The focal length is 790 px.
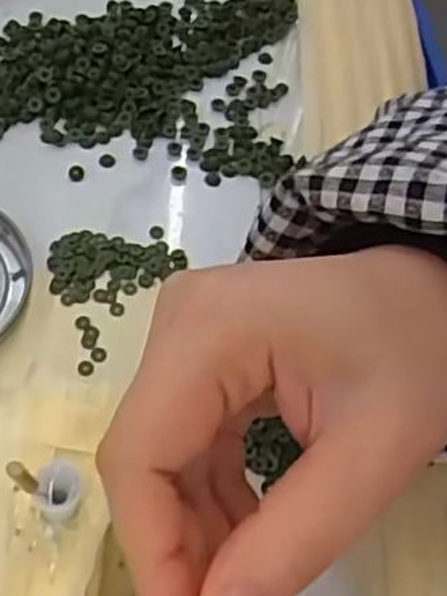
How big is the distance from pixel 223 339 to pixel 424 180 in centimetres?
7.4

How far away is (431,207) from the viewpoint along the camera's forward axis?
0.211 meters

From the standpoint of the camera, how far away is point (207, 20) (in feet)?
1.307

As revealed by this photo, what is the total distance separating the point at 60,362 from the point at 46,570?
0.281 ft

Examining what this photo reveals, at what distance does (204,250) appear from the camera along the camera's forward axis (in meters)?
0.327

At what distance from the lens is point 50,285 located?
1.009ft

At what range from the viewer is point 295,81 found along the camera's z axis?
1.272 feet

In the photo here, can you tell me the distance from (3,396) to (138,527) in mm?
90

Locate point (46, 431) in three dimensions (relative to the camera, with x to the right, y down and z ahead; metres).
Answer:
(-0.055, 0.041, 0.244)

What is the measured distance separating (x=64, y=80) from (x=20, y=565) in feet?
0.721

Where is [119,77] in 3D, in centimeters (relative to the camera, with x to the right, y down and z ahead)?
(-4.9, -10.4, 35.9)

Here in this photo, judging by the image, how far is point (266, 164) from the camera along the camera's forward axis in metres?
0.351

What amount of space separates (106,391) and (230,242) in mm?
103

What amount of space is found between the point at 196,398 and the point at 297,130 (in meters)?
0.217

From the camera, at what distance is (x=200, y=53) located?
38.4 cm

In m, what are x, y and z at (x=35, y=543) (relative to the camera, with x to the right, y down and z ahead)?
(-0.054, 0.070, 0.228)

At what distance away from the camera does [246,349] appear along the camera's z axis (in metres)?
0.183

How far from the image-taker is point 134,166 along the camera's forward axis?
1.134ft
